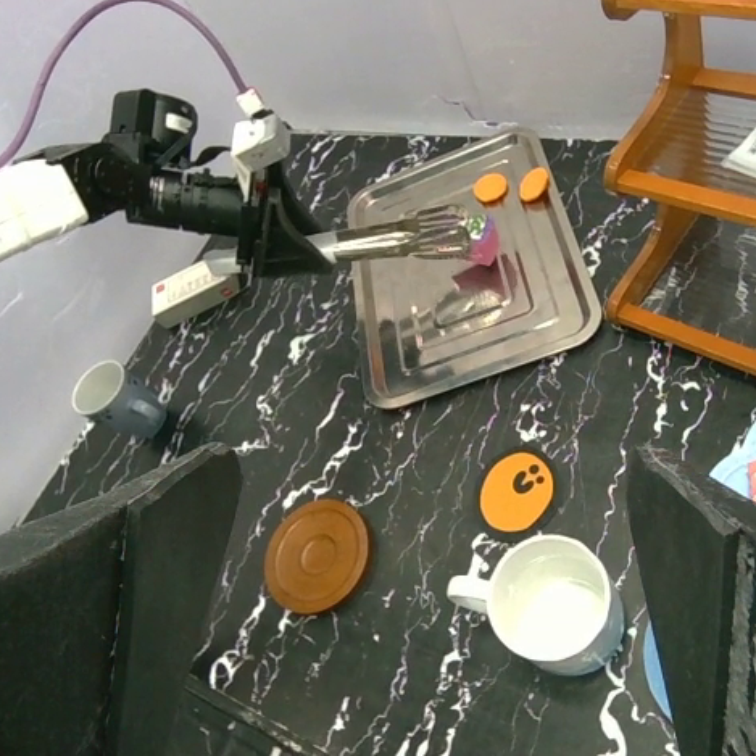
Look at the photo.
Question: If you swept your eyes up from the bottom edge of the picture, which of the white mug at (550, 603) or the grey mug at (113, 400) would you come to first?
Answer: the white mug

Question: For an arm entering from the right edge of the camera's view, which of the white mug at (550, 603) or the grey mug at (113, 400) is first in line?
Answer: the white mug

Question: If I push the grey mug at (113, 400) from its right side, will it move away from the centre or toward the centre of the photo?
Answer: away from the centre

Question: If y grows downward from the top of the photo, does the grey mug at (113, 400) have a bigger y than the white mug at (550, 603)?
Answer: no

